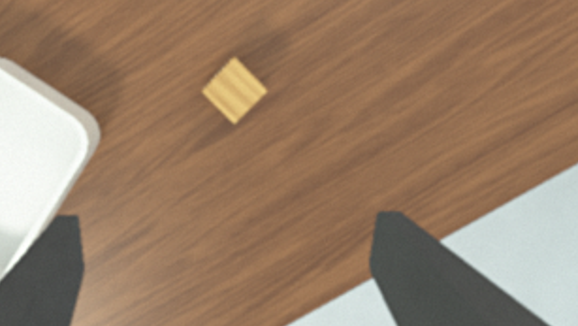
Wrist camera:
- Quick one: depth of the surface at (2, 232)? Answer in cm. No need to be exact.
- 43cm.
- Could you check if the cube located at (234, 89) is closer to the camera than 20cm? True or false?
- False.
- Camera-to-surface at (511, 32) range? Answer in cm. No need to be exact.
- 47cm.
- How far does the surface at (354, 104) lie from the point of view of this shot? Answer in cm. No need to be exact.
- 46cm.
